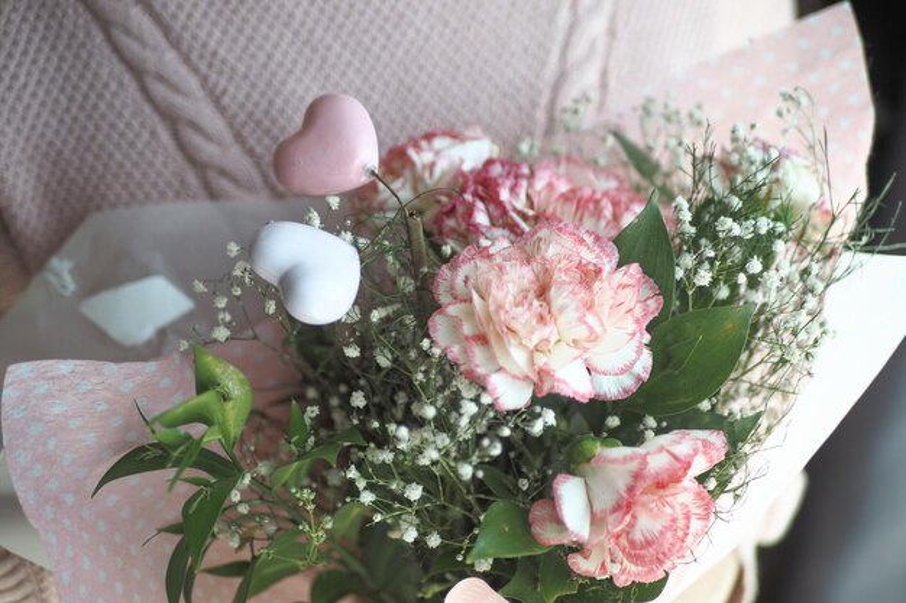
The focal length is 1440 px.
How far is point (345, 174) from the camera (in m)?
0.491
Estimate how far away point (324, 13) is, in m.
0.654
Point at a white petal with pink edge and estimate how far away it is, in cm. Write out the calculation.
Position in the image: (573, 505)
Edge pixels: (563, 473), (583, 542)
Apparent size = √((583 − 563)² + (542 − 473)²) = 72 px
Actual size ≈ 2.3 cm
Depth = focal length × actual size / apparent size = 1440 × 2.3 / 72 = 46.0 cm
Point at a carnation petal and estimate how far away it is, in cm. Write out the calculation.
Position in the image: (683, 454)
Edge pixels: (649, 464), (725, 441)
Apparent size = √((725 − 649)² + (464 − 441)²) = 79 px
Actual size ≈ 2.6 cm
Depth = focal length × actual size / apparent size = 1440 × 2.6 / 79 = 47.4 cm
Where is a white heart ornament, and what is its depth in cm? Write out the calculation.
Position in the image: (308, 269)
Edge pixels: (259, 232), (350, 305)
Apparent size = √((350 − 259)² + (305 − 232)²) = 117 px
Actual size ≈ 3.7 cm
Depth = focal length × actual size / apparent size = 1440 × 3.7 / 117 = 45.5 cm
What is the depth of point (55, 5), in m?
0.624
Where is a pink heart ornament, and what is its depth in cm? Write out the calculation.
Position in the image: (329, 149)
Edge pixels: (288, 190), (366, 110)
Apparent size = √((366 − 288)² + (190 − 110)²) = 112 px
Actual size ≈ 3.8 cm
Depth = focal length × actual size / apparent size = 1440 × 3.8 / 112 = 48.9 cm
